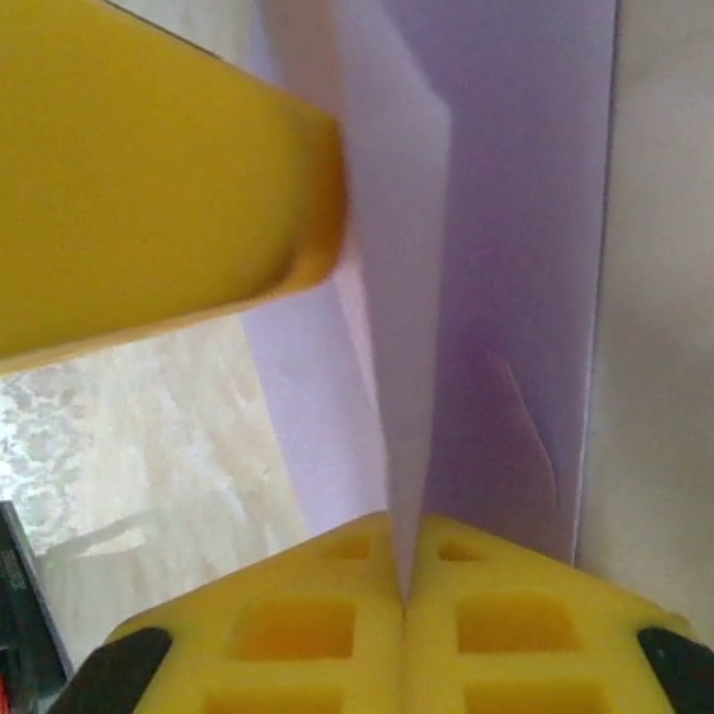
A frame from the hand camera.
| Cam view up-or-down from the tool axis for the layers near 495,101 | up |
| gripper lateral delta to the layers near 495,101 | 0.012 metres right |
